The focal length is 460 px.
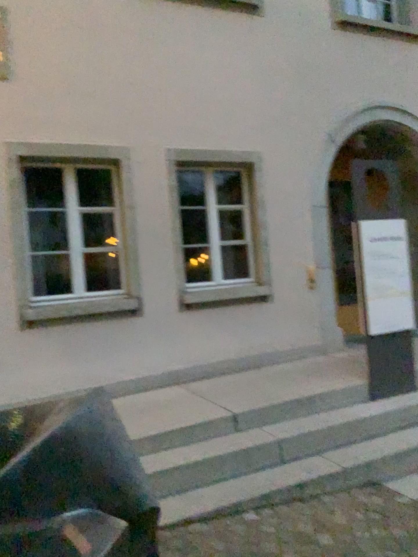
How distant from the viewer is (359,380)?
4.05 metres

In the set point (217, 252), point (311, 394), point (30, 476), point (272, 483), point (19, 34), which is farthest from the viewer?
point (217, 252)

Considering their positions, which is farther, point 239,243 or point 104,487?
point 239,243

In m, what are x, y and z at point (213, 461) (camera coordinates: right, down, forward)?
(0.03, 1.24, 3.04)

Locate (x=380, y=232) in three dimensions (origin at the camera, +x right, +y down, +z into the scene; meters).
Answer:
(1.46, -0.34, 3.93)

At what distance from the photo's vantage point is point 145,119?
14.8 ft

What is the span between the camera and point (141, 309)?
439 cm

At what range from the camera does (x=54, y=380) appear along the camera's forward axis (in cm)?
403

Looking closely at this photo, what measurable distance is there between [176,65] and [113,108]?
33.2 inches

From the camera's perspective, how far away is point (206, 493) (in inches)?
109

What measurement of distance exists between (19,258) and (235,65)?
9.81 feet

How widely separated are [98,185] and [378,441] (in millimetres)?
3309

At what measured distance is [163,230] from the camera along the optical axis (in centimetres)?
450

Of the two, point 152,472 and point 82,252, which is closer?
point 152,472

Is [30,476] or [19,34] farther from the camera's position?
[19,34]

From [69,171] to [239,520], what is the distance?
3.27 metres

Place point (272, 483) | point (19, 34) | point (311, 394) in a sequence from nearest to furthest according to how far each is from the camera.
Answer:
point (272, 483) → point (311, 394) → point (19, 34)

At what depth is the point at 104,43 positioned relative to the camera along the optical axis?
437 centimetres

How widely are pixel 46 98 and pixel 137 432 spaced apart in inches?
117

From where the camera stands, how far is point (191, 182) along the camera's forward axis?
15.9ft

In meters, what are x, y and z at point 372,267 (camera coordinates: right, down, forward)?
(1.36, -0.04, 3.85)

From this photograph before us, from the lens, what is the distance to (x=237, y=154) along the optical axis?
487cm

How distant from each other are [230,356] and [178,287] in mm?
905
